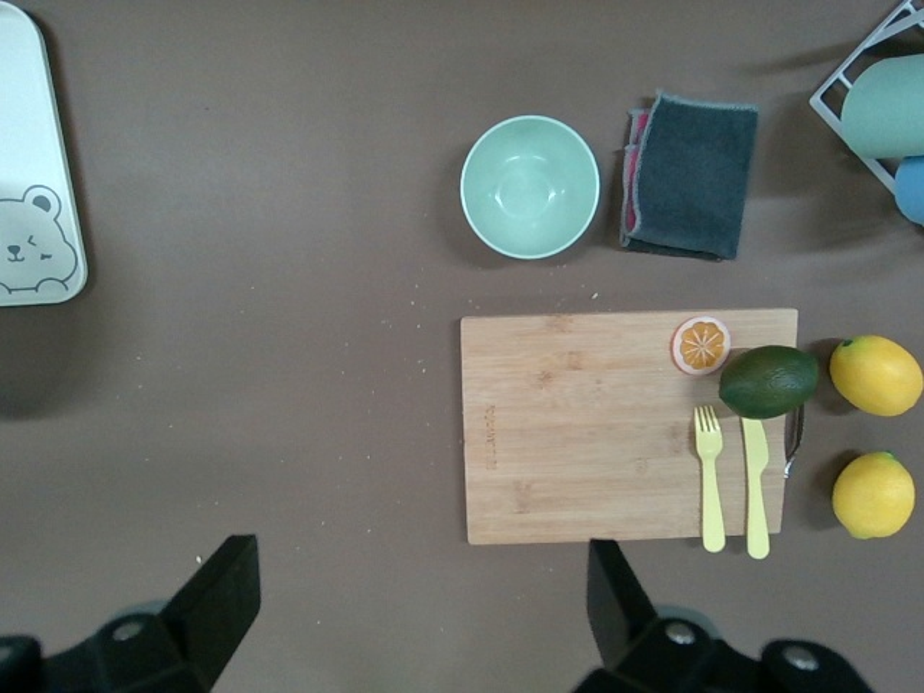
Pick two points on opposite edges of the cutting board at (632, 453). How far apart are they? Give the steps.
Physical size ≈ 23.7 cm
Endpoints: (628, 312), (635, 538)
Size in pixels = sqrt((635 - 628)^2 + (538 - 312)^2) = 226 px
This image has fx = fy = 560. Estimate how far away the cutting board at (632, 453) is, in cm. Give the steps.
Depth = focal length * physical size / size in pixels = 560 * 23.7 / 226 = 58.7 cm
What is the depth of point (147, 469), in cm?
58.0
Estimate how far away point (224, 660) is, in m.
0.13
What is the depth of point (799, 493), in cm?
58.5
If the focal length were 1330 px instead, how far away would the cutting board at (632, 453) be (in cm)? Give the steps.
Depth = focal length * physical size / size in pixels = 1330 * 23.7 / 226 = 139.5 cm
